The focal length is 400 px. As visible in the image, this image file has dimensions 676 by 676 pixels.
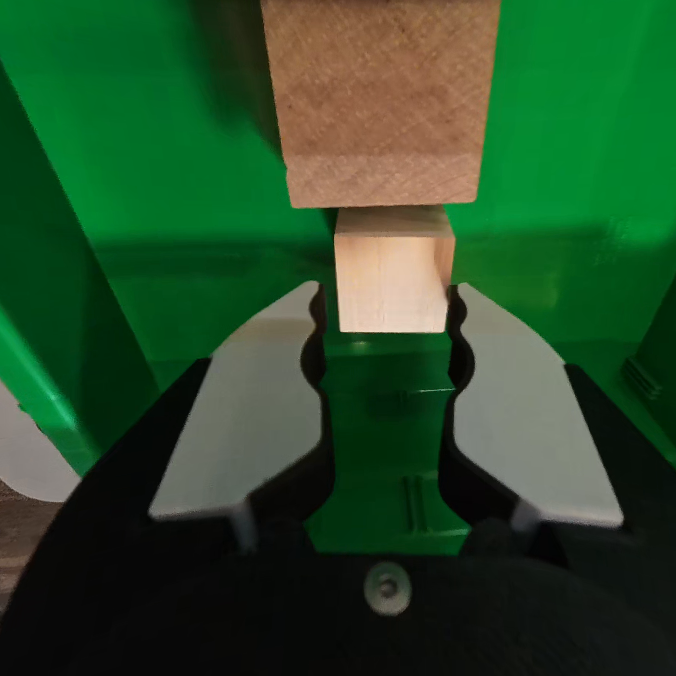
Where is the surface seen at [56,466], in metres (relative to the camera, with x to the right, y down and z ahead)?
(-0.170, 0.077, 0.282)

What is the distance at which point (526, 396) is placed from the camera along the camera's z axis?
0.267ft

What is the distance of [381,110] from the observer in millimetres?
92

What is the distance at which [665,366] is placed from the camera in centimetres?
18.7

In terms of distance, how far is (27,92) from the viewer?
0.457 feet

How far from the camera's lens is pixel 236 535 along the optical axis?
69 mm

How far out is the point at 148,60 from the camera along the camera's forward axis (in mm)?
131

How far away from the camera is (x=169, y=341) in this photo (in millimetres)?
208

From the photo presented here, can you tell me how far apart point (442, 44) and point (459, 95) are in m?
0.011

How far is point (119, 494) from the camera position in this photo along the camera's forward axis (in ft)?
0.236

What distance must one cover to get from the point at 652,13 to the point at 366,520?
0.218 meters

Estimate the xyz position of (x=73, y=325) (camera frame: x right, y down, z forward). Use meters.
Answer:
(-0.099, -0.006, 0.169)

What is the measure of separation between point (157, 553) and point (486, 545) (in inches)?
1.85

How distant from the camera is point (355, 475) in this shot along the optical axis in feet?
0.655

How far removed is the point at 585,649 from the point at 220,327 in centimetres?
18.1

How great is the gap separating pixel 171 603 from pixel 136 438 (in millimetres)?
35

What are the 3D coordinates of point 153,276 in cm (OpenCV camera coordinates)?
(-7.7, -2.8, 18.4)
